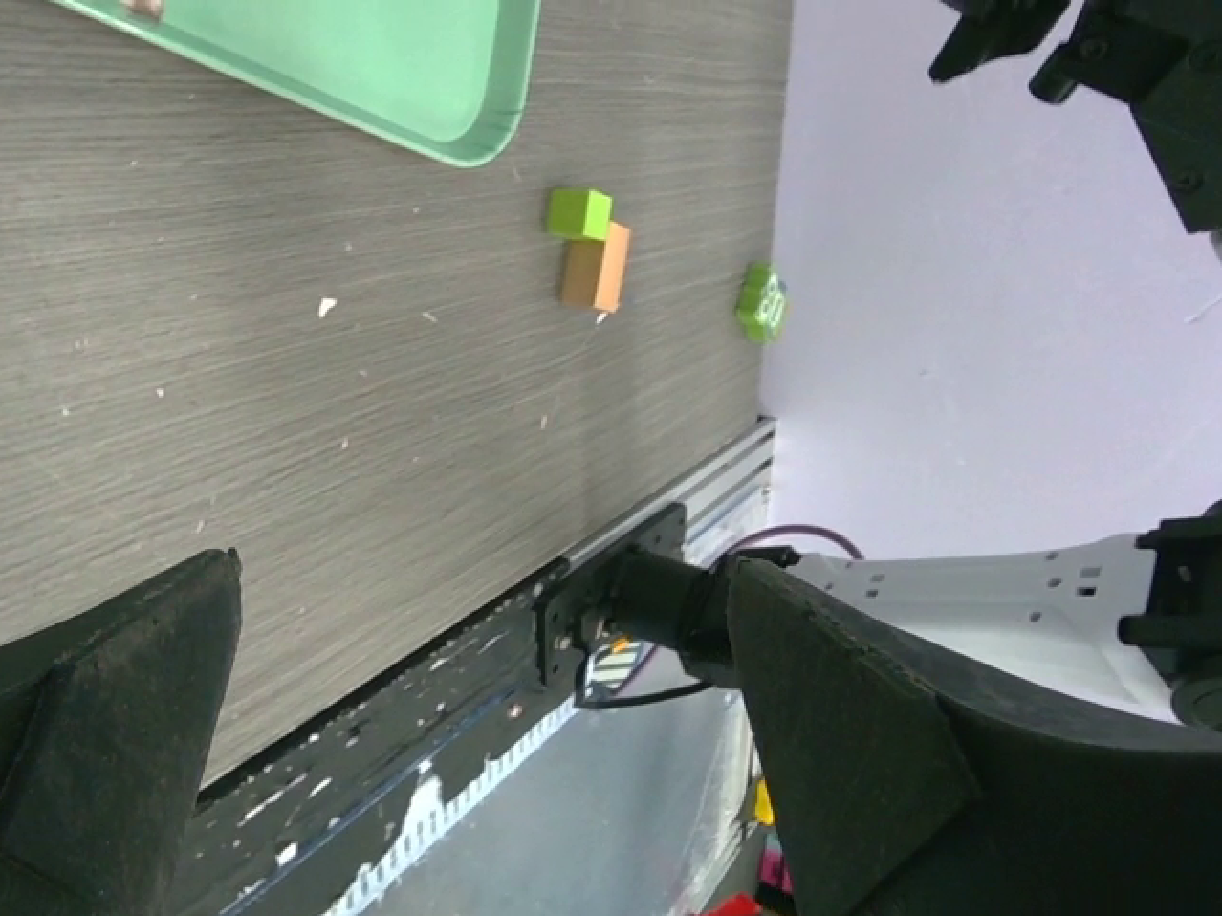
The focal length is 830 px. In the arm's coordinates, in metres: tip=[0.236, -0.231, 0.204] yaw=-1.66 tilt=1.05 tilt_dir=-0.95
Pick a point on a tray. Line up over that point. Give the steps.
Tray: at (408, 67)
Going straight down, the gripper lands at: (8, 424)
Gap right in the image: about 0.177 m
Gap up in the image: about 0.127 m
Image right, in the arm's axes = (cos(yaw), sin(yaw)) = (cos(-1.66), sin(-1.66)) = (-0.089, -0.996)
Image up, in the arm's axes = (-sin(yaw), cos(yaw)) = (0.996, -0.089)
Move = gap right * image right + gap up * image up = 0.177 * (-0.089, -0.996) + 0.127 * (0.996, -0.089) = (0.111, -0.188) m
Target = tip + move = (0.236, -0.231) + (0.111, -0.188) = (0.347, -0.419) m
Length of the move = sqrt(0.111^2 + (-0.188)^2) = 0.218 m
Lined up before the move (within 0.02 m)? 0.218 >= 0.02, so no
